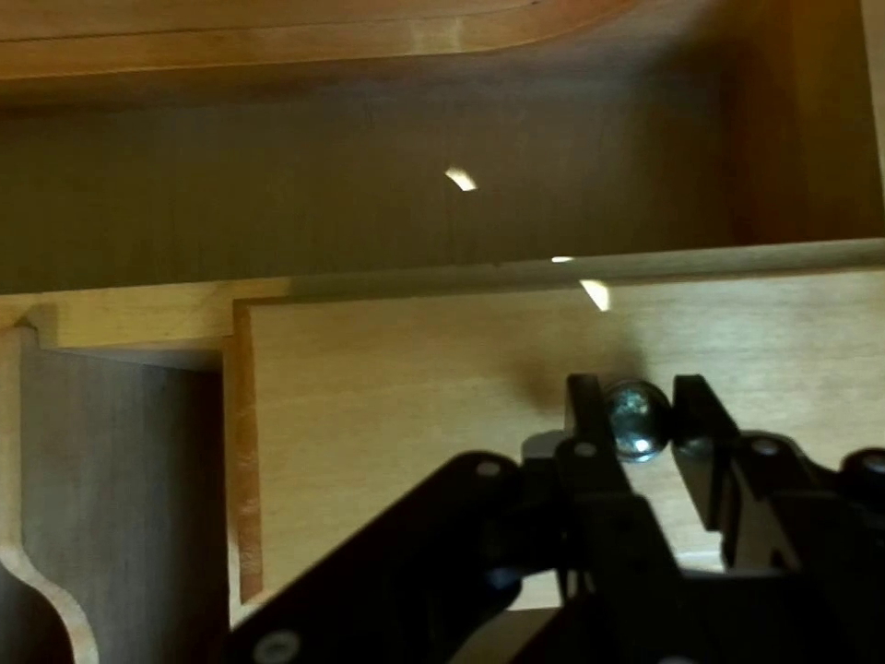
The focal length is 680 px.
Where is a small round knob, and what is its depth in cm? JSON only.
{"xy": [637, 425], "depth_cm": 17.4}
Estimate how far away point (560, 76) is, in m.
0.367
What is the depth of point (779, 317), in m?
0.198
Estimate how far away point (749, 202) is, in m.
0.345
